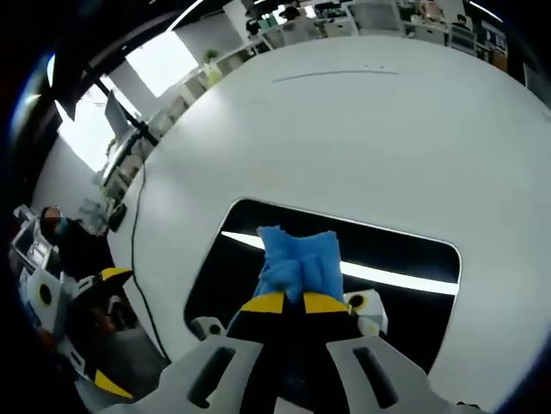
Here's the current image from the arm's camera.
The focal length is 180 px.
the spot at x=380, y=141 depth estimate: 17 cm.
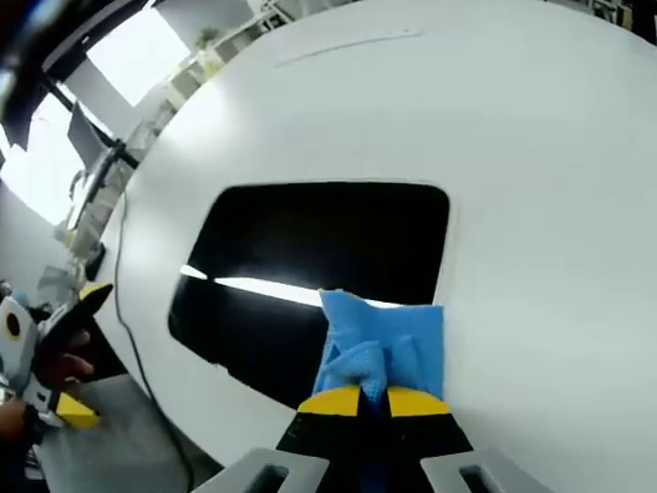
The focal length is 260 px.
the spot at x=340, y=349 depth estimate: 11 cm.
